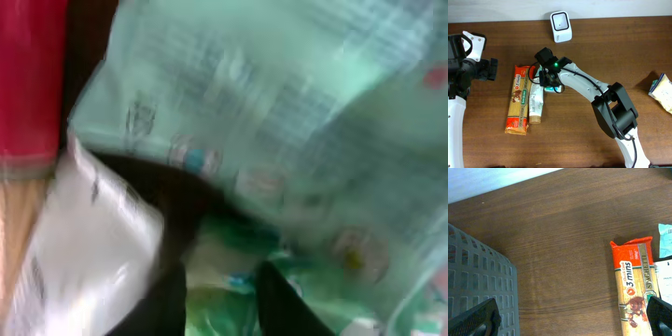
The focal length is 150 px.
The approach depth from the fingertips to the basket at (466, 290) is about 0.100 meters.
The left-right offset of the basket at (466, 290) with respect to the end effector is 0.155 meters left.
